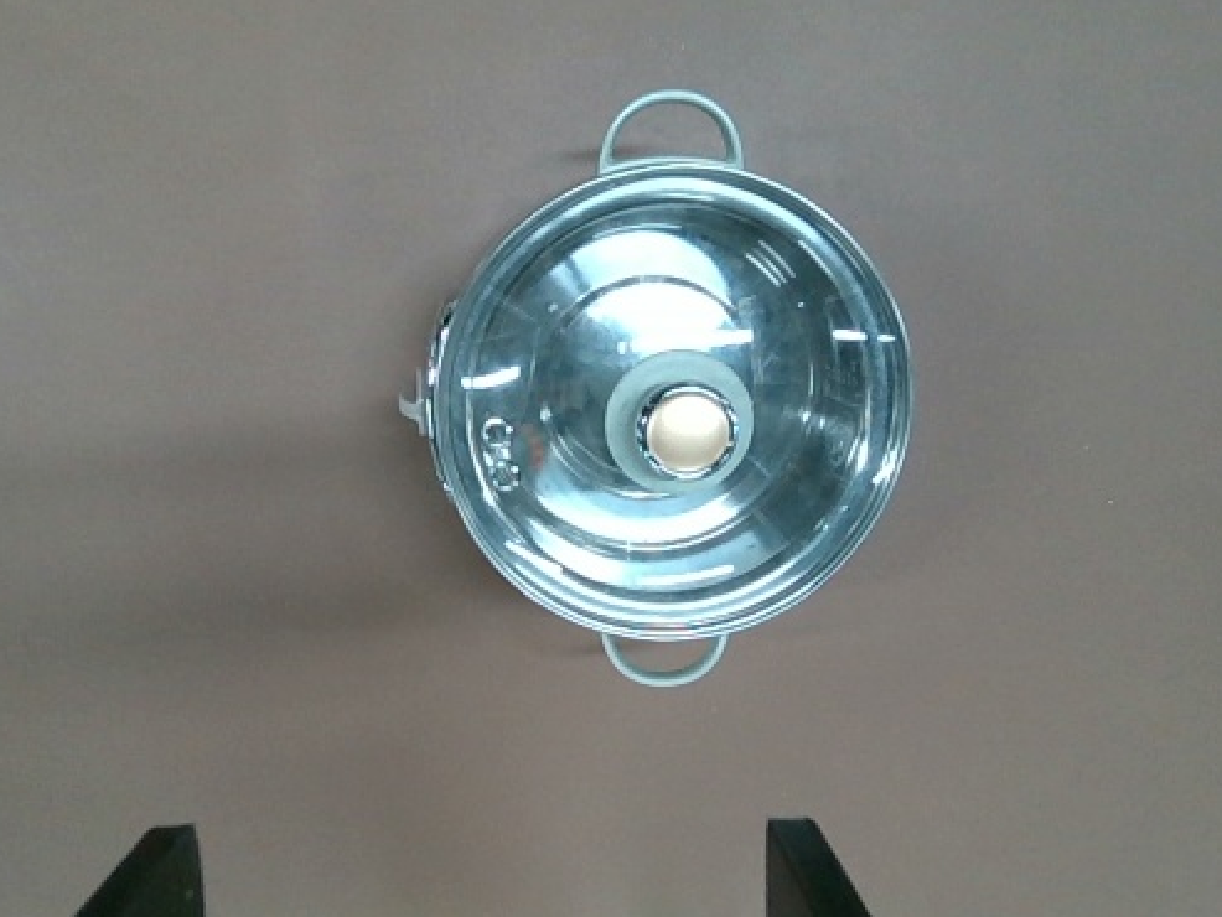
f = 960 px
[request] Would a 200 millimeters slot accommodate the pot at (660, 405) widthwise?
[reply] No
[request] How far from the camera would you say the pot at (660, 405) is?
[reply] 43.9 centimeters
